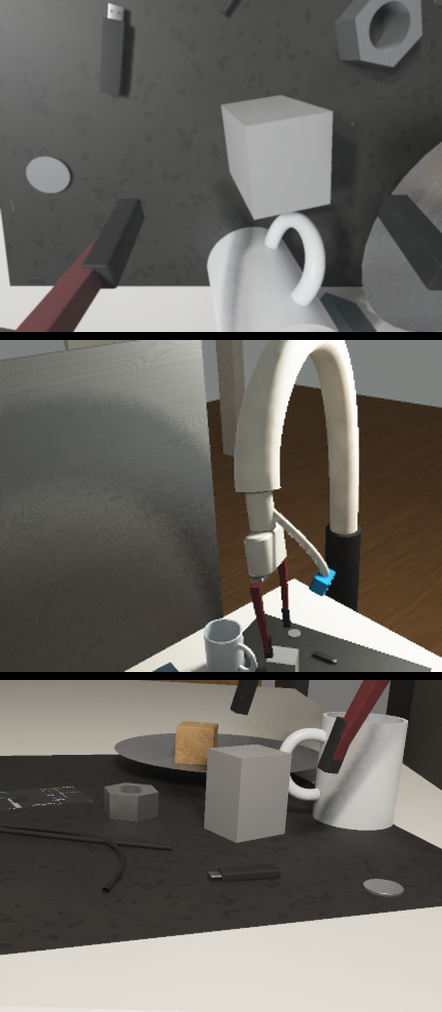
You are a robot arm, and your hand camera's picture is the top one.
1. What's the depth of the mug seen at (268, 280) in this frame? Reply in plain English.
Around 156 mm.
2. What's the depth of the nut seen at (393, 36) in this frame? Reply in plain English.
Around 161 mm.
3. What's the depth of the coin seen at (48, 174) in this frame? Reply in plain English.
Around 165 mm.
